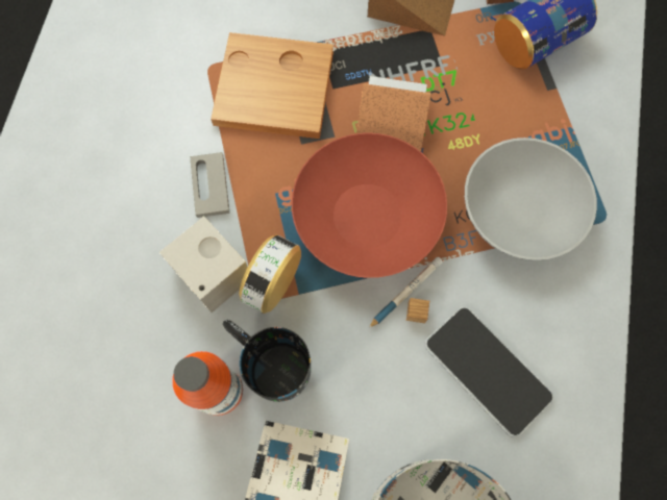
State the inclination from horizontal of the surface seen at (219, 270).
approx. 0 deg
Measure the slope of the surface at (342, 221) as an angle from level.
approx. 0 deg
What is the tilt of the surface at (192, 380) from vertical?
approx. 90 deg
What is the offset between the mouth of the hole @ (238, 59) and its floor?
approx. 0.4 cm
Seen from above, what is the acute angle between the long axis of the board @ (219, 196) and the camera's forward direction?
approx. 9 deg
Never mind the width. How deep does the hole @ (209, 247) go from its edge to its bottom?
approx. 0.5 cm
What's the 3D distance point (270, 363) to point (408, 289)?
approx. 17.9 cm
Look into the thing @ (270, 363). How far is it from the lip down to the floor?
approx. 8.7 cm
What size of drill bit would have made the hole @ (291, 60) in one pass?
approx. 3.1 cm
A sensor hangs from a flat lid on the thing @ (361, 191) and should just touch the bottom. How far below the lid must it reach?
approx. 4.2 cm
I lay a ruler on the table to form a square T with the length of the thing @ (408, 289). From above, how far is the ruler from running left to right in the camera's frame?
approx. 46 deg
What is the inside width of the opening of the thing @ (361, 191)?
approx. 17.7 cm
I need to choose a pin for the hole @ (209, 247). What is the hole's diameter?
approx. 2.5 cm
